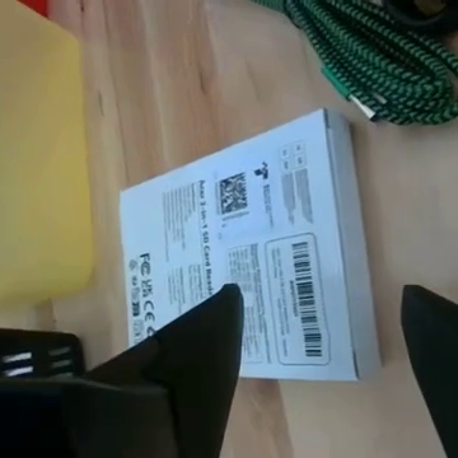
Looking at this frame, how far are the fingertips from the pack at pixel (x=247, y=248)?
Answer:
It's 4.5 cm.
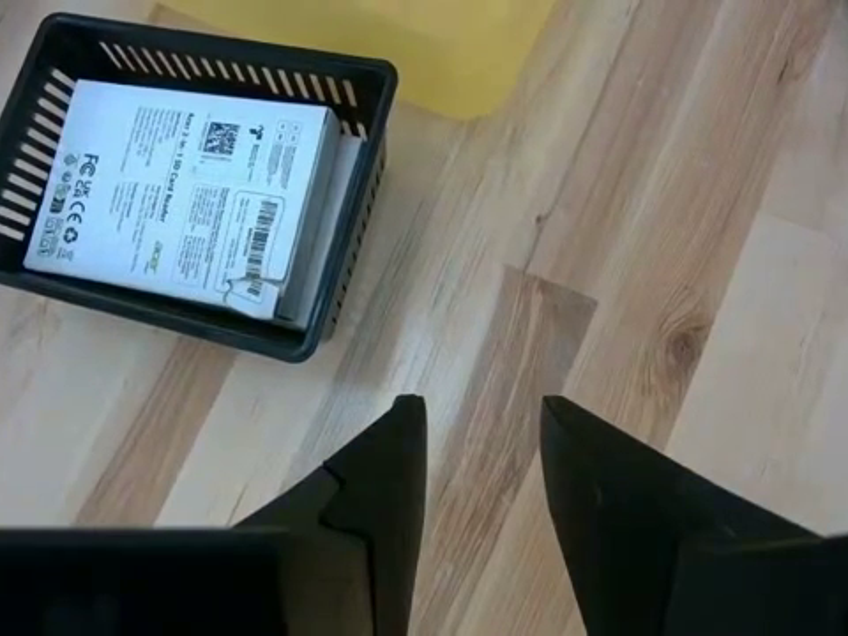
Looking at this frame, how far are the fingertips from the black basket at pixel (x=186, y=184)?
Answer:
It's 17.4 cm.
